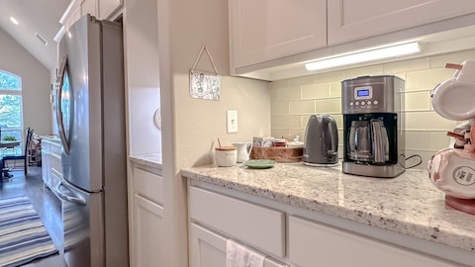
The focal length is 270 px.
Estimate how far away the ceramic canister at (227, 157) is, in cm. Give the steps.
Opposite edges: (214, 156), (237, 156)
True span ~ 10.8 cm
Span in pixels = 237 - 214 = 23 px
Distance from the camera = focal length * true span / span in pixels = 270 * 10.8 / 23 = 126.8 cm
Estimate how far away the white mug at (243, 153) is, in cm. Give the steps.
Opposite edges: (242, 142), (242, 163)
True span ~ 10.7 cm
Span in pixels = 163 - 142 = 21 px
Distance from the camera = focal length * true span / span in pixels = 270 * 10.7 / 21 = 137.6 cm
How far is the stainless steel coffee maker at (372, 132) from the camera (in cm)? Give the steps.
Opposite edges: (373, 75), (372, 177)
True span ~ 37.7 cm
Span in pixels = sqrt((373 - 372)**2 + (177 - 75)**2) = 102 px
Distance from the camera = focal length * true span / span in pixels = 270 * 37.7 / 102 = 99.8 cm
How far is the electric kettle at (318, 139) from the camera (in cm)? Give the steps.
Opposite edges: (320, 114), (320, 165)
True span ~ 23.3 cm
Span in pixels = 165 - 114 = 51 px
Distance from the camera = focal length * true span / span in pixels = 270 * 23.3 / 51 = 123.4 cm
